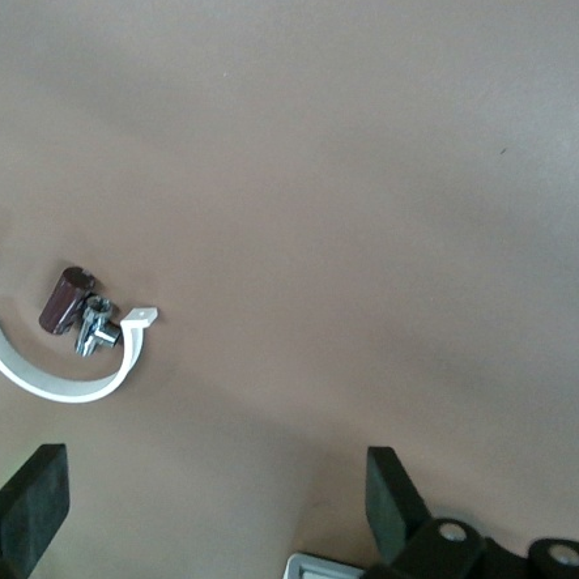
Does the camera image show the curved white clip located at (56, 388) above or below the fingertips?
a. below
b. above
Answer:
b.
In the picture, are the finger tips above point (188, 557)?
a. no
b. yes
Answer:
b.
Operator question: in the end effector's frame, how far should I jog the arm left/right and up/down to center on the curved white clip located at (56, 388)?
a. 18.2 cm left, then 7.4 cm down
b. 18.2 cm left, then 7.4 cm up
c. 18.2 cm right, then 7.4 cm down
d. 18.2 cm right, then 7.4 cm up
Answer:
a.
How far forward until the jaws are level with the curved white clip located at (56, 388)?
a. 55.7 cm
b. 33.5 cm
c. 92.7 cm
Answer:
b.
